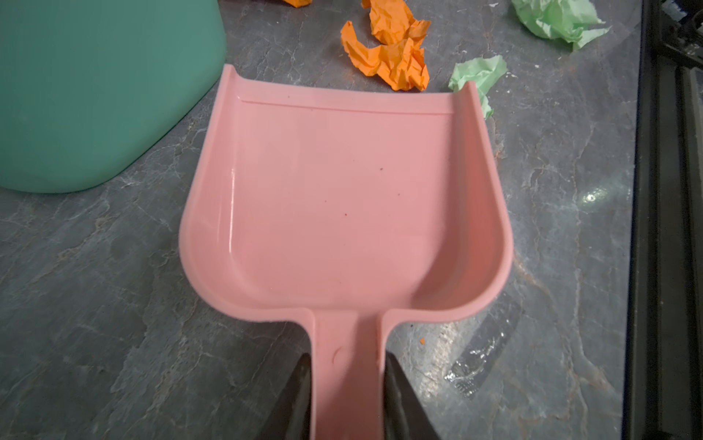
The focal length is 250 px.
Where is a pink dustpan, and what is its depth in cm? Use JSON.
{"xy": [345, 226], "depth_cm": 13.1}
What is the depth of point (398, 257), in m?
0.13
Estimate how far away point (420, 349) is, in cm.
15.0
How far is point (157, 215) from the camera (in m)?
0.16
